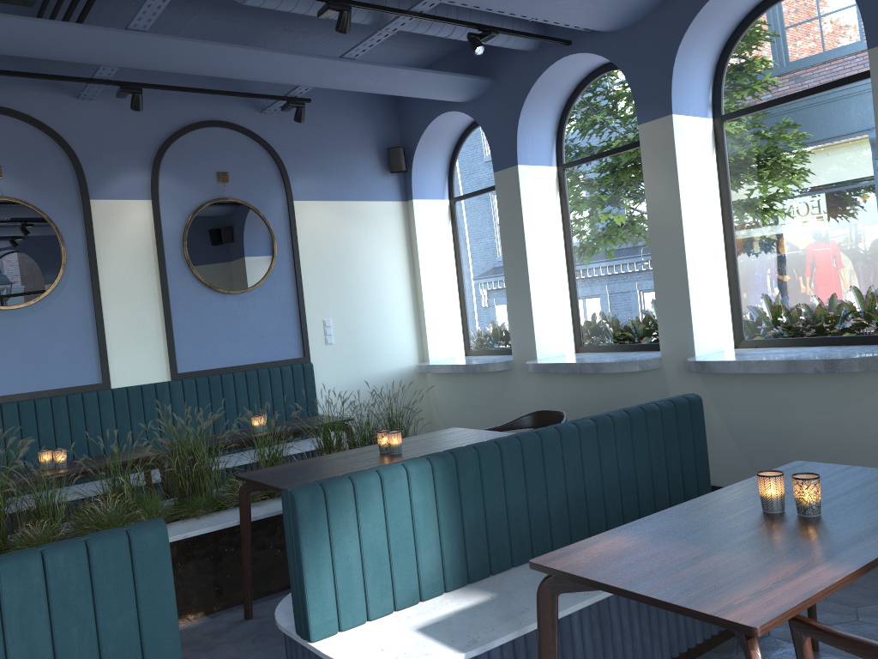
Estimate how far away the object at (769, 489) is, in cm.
236.4
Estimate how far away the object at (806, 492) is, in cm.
228.9
